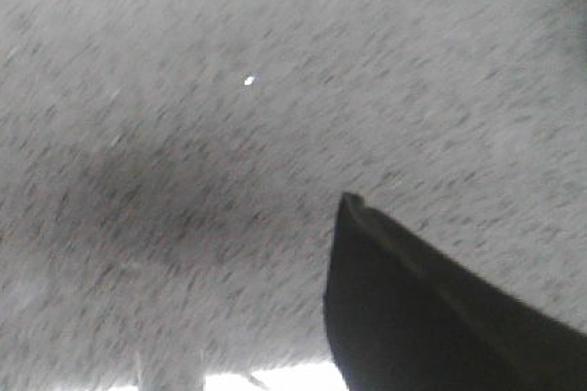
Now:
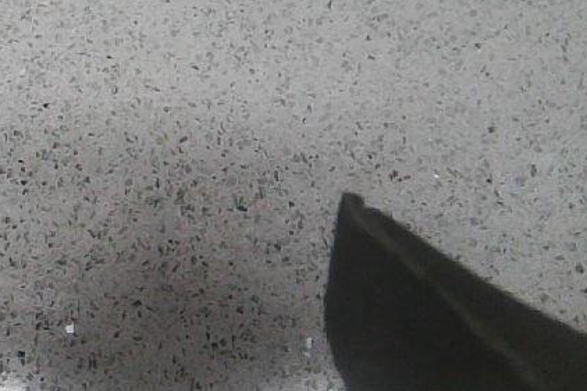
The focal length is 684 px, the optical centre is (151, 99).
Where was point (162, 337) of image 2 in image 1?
out of view
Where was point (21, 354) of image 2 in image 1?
out of view
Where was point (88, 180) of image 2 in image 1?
out of view
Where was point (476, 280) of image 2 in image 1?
on the gripper
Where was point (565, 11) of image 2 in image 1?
hidden
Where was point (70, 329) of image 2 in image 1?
out of view
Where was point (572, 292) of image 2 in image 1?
out of view
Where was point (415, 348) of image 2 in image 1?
on the gripper
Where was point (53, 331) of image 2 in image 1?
out of view
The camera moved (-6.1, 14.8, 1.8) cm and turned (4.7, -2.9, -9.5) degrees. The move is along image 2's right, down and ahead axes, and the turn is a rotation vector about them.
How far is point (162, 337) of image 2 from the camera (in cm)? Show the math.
Match in image 1: out of view, so can't triangulate
Estimated depth: about 23.6 cm
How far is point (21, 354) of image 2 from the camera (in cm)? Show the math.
Match in image 1: out of view, so can't triangulate
Estimated depth: about 23.5 cm
